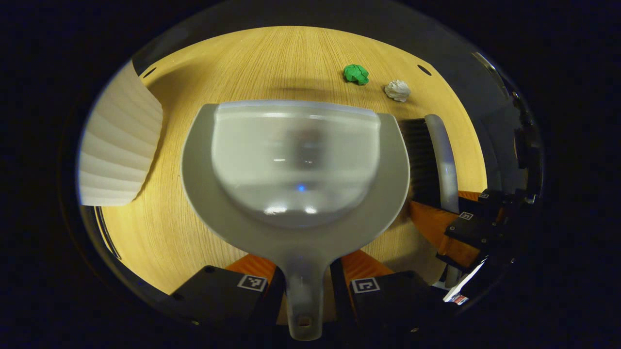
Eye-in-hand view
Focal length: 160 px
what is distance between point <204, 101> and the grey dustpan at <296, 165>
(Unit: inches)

7.3

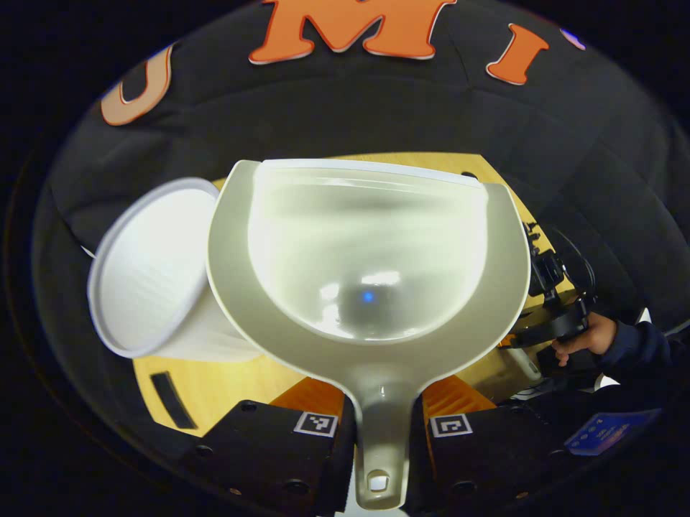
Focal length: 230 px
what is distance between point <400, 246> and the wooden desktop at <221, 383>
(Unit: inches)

16.9

